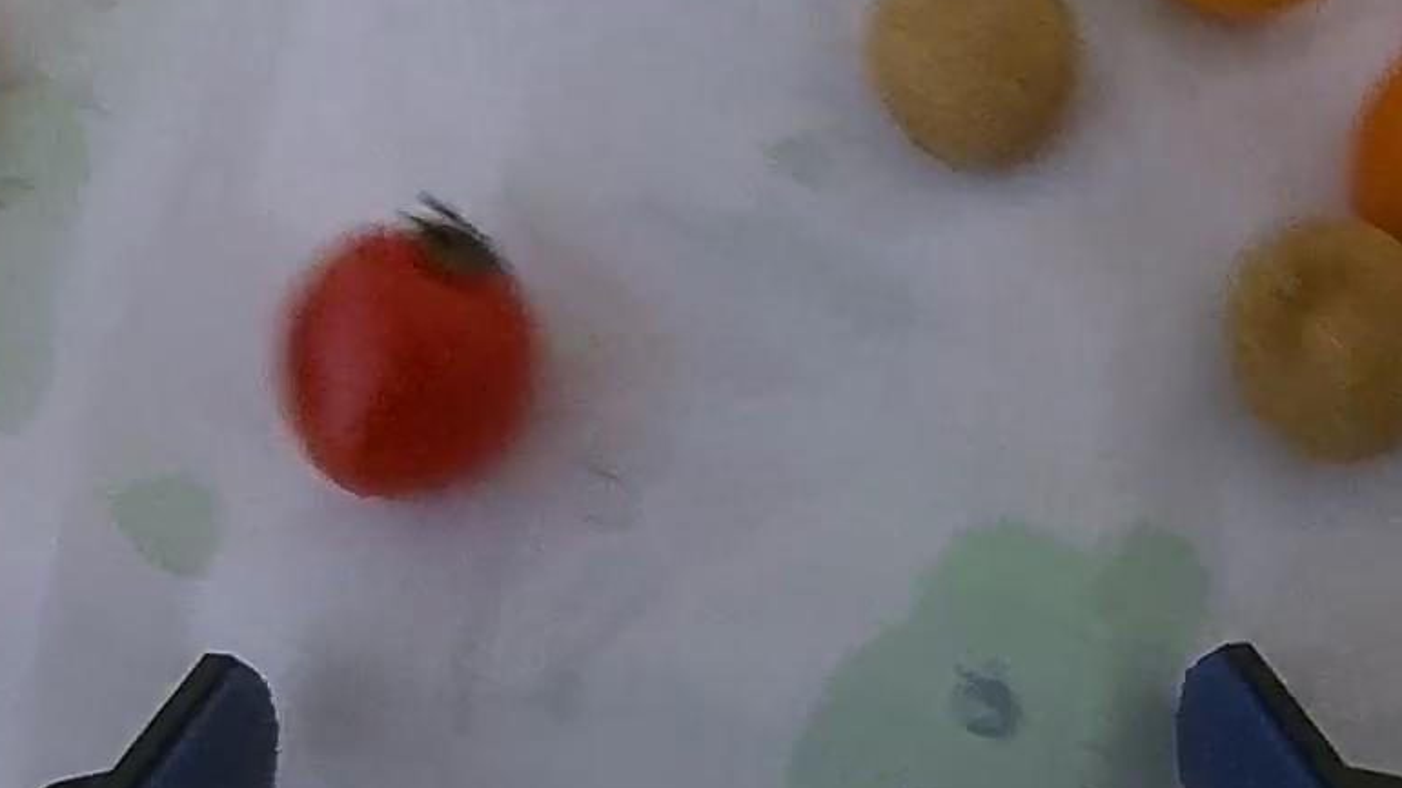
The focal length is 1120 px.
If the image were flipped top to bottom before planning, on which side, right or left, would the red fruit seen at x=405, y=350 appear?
left
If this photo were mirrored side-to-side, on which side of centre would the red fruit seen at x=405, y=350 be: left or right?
right
